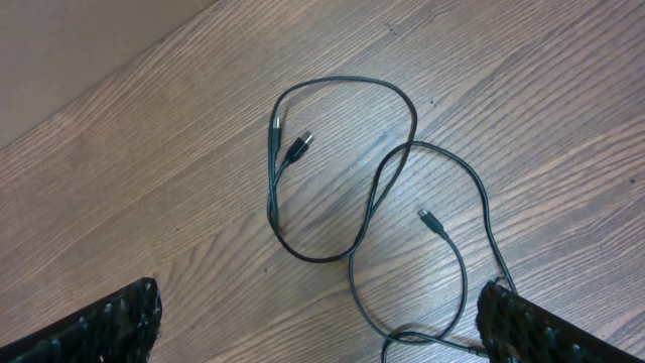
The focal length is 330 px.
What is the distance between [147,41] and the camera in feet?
1.354

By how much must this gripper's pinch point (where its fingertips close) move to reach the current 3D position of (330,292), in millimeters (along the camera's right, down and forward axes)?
(8, 90, 272)

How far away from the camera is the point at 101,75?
0.421 metres

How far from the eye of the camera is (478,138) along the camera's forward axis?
35.4 centimetres

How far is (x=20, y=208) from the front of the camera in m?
0.435

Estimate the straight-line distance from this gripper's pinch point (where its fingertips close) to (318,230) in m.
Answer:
0.279

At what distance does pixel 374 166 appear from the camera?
0.369 m

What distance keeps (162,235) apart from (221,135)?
0.468 ft

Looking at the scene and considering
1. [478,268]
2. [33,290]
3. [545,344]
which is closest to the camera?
[545,344]

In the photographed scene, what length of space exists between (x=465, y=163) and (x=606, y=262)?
169mm

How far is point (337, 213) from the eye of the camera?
0.372m

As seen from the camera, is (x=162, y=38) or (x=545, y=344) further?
(x=162, y=38)

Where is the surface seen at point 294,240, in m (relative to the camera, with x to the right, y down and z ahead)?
(-0.033, 0.067, 0.377)

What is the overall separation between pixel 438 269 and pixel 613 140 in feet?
0.730

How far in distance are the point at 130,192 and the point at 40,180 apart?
0.445ft

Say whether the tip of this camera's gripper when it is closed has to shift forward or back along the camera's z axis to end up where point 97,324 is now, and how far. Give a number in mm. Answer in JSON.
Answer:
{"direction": "back", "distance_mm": 26}

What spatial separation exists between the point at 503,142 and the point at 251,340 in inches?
14.07

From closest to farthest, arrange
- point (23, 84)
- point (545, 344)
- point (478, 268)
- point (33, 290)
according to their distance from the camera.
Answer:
point (545, 344)
point (478, 268)
point (23, 84)
point (33, 290)

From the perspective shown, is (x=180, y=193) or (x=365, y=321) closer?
(x=365, y=321)

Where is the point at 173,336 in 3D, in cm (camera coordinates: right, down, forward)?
(-18.0, 18.5, 39.1)

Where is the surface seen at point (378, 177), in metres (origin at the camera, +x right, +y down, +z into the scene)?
(0.061, -0.005, 0.366)

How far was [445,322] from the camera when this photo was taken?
1.139ft

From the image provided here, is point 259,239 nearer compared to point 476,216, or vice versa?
point 476,216

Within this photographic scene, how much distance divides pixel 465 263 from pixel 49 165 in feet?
1.751

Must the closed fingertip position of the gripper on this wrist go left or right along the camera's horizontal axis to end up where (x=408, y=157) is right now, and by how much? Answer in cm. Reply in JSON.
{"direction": "right", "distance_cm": 9.5}

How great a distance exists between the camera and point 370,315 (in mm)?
359

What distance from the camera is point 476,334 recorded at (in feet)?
1.123
